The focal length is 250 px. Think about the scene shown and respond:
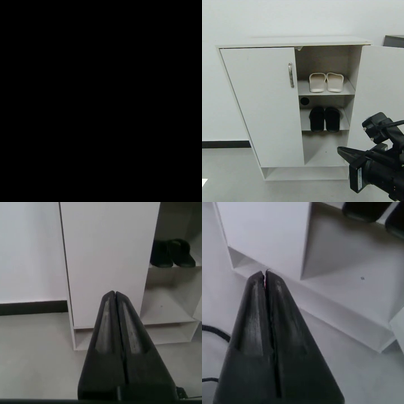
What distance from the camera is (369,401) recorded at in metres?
0.65

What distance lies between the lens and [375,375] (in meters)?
0.68

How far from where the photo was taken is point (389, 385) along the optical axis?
0.67 metres

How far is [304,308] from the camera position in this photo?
2.479ft

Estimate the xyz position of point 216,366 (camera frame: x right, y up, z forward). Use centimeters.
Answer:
(-24.1, -17.9, 66.6)

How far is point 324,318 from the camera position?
2.407 ft

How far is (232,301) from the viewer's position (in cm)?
75.8

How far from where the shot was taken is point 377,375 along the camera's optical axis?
680 mm

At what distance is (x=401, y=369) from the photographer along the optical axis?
694 mm

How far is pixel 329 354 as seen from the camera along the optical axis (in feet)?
2.29
